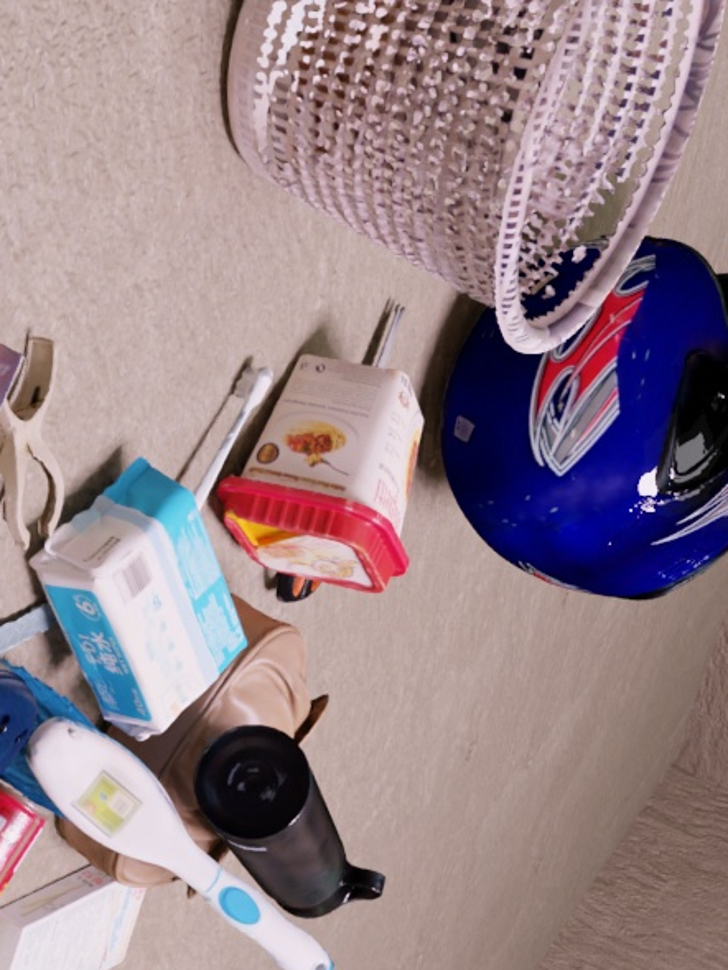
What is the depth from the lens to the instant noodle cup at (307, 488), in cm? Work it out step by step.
Edge pixels: (322, 356), (322, 583)
True size parallel to the image plane ≈ 14.8 cm
Size in the image = 583 − 356 = 227 px
Focal length ≈ 1510 px
Distance from the camera = focal length × true size / size in the image = 1510 × 14.8 / 227 = 98.4 cm
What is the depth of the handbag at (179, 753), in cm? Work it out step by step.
Edge pixels: (289, 623), (107, 873)
True size parallel to the image plane ≈ 20.7 cm
Size in the image = √((289 − 107)² + (873 − 623)²) = 309 px
Distance from the camera = focal length × true size / size in the image = 1510 × 20.7 / 309 = 101.2 cm
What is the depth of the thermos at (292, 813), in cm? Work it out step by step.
Edge pixels: (221, 733), (335, 909)
True size parallel to the image plane ≈ 13.3 cm
Size in the image = √((335 − 221)² + (909 − 733)²) = 210 px
Distance from the camera = focal length × true size / size in the image = 1510 × 13.3 / 210 = 95.6 cm
